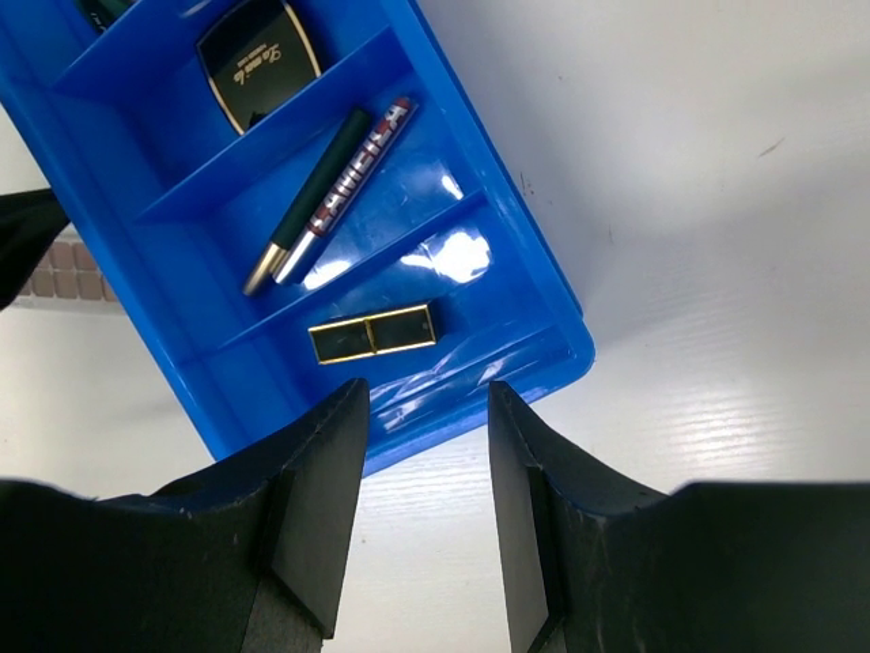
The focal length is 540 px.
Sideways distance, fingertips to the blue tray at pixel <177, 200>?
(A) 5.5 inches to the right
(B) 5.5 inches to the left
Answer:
(B)
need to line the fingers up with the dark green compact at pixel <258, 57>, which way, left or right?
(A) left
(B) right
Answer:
(A)
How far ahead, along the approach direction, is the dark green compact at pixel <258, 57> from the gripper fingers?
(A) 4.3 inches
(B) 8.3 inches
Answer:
(B)
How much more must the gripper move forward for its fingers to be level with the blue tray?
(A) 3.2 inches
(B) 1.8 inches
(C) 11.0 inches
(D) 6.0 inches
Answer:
(D)
